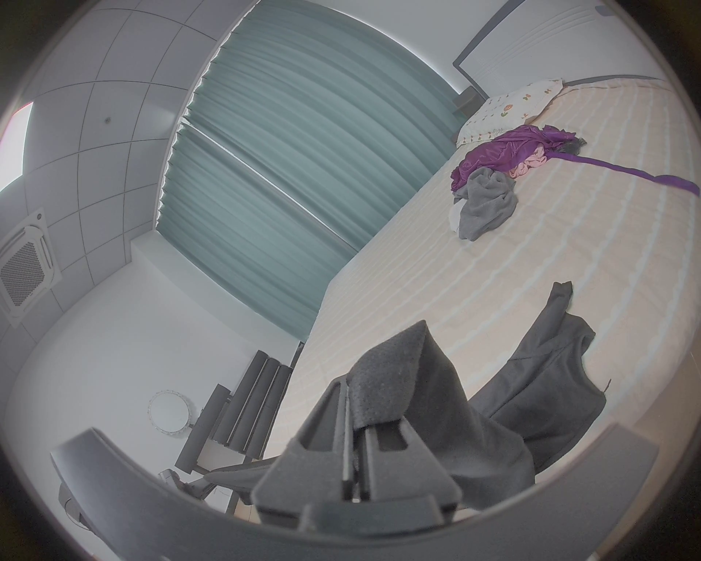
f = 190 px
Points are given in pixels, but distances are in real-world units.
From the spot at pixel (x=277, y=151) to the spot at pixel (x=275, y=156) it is five centimetres.
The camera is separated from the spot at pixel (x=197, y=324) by two hundred one centimetres.
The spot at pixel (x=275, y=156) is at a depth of one hundred forty-six centimetres.
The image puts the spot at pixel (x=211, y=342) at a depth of two hundred two centimetres.
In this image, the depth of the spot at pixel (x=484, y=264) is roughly thirty-seven centimetres.
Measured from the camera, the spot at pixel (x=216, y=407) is one hundred forty-seven centimetres away.
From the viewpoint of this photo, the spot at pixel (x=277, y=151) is one hundred forty-four centimetres away.
